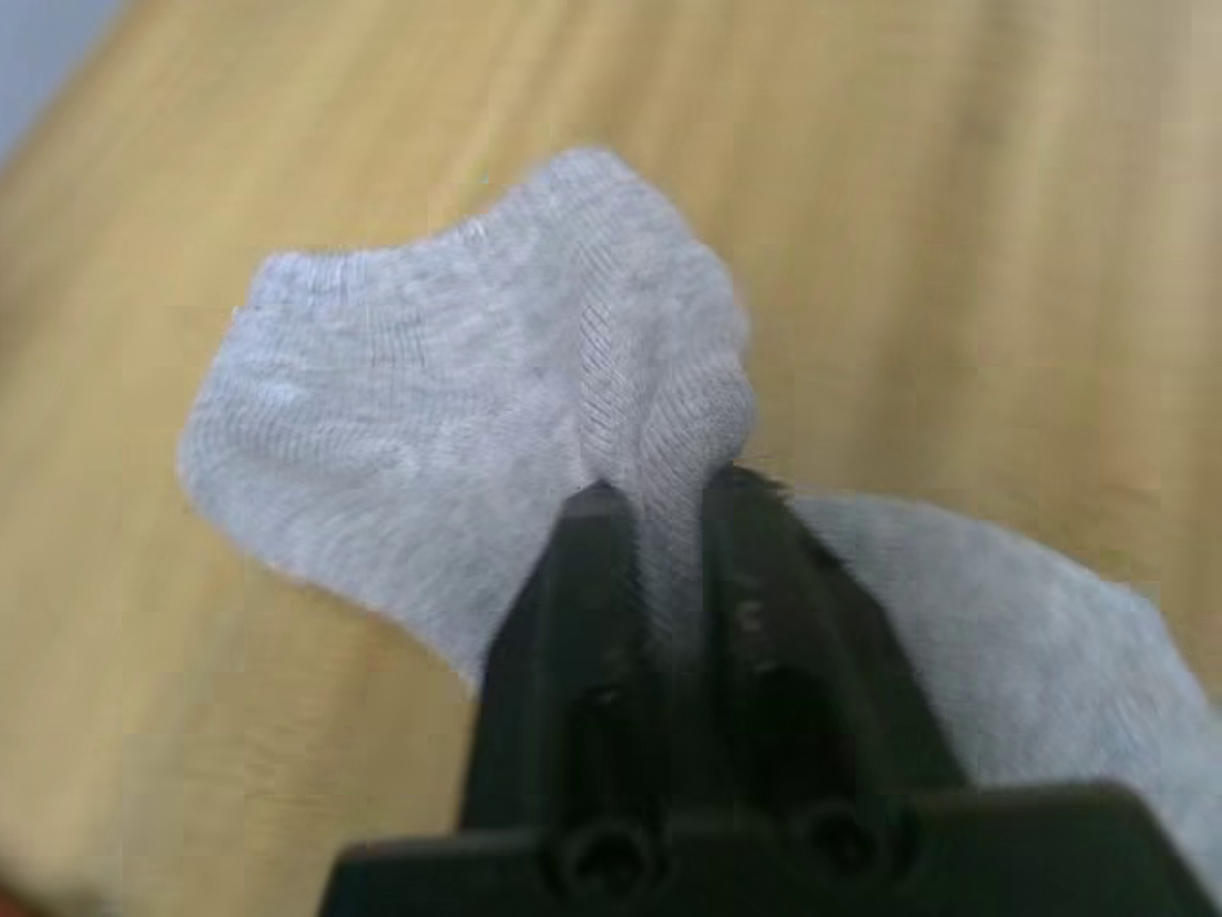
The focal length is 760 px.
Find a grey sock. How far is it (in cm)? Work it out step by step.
Location: (405, 409)
Edge pixels: (386, 614), (637, 176)
Size in the image = √((637 - 386)² + (614 - 176)²) = 505 px
Actual size ≈ 8.1 cm
Distance = focal length · actual size / size in the image = 760 · 8.1 / 505 = 12.2 cm
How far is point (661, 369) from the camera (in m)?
0.108
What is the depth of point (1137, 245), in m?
0.124
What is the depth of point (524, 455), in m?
0.113
